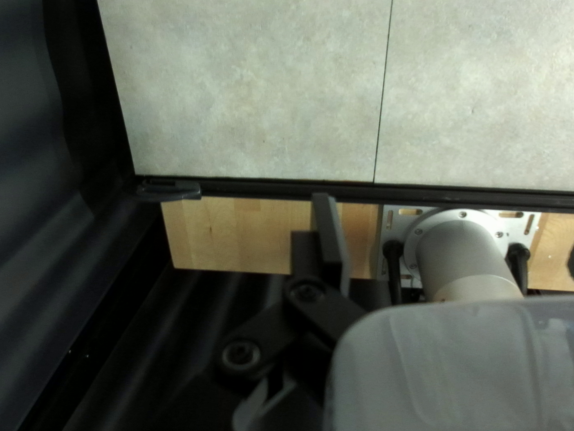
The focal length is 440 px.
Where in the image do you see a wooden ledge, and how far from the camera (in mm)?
(234,234), 603 mm

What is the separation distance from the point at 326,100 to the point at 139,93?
21.5cm

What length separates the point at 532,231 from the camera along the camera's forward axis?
1.770ft

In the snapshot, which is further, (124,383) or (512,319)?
(124,383)

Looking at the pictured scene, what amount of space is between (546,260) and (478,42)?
0.959ft

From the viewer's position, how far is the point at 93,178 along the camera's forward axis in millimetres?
759

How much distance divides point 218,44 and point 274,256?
0.286 meters

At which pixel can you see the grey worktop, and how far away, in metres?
[254, 87], 0.487 metres

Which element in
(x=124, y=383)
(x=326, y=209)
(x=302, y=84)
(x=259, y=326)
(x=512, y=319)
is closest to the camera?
(x=512, y=319)

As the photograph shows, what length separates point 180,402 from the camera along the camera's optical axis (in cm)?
8.8

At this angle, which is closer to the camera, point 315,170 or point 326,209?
point 326,209

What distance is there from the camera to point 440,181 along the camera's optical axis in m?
0.526

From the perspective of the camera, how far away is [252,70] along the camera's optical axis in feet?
1.564

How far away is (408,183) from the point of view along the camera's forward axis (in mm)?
531

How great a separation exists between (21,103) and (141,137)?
162mm

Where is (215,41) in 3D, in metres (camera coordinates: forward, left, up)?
(0.464, 0.076, 0.184)

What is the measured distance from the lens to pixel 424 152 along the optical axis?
20.02 inches

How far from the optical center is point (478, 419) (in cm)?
6.3

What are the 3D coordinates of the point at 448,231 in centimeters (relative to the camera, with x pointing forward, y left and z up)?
(51.1, -18.4, -1.9)
